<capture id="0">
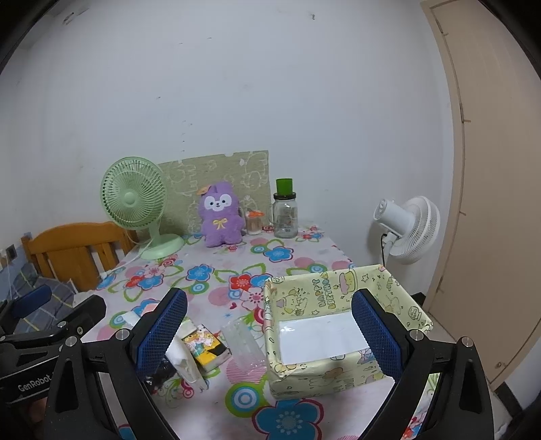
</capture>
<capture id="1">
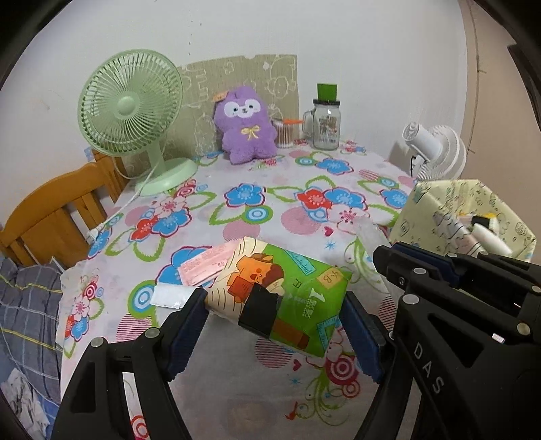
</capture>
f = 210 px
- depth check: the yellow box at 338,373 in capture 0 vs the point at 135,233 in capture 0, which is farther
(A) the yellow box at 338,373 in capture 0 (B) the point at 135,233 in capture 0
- (B)
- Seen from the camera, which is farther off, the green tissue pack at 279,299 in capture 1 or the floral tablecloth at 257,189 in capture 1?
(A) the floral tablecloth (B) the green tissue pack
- (A)
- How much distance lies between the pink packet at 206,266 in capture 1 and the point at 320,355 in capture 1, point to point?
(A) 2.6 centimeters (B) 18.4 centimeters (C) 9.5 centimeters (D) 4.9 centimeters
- (B)
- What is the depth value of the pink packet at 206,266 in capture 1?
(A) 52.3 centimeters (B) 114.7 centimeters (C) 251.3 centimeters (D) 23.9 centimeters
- (D)
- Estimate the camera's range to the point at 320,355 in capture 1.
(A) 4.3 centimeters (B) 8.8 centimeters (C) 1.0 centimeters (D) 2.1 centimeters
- (B)
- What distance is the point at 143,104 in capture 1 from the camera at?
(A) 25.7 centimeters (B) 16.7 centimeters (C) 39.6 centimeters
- (A)
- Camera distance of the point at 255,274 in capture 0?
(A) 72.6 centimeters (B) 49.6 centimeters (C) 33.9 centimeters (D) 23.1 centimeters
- (B)
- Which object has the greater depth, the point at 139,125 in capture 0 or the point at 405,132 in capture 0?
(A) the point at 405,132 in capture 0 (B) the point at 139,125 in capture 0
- (A)
